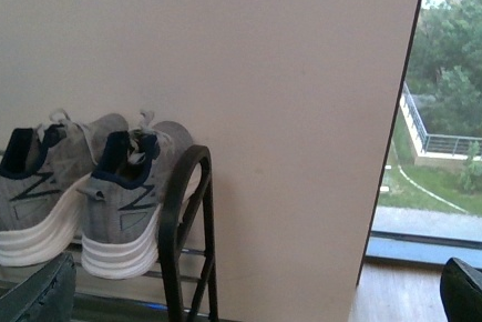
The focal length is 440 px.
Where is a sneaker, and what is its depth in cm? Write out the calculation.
Pixel: (31, 200)
Endpoints: (43, 126), (74, 233)
Size in the image = √((74 − 43)² + (233 − 126)²) = 111 px
Real size ≈ 11.2 cm
Depth = focal length × real size / size in the image = 440 × 11.2 / 111 = 44.4 cm
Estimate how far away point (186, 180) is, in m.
0.512
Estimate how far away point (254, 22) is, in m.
0.541
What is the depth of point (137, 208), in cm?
43.8
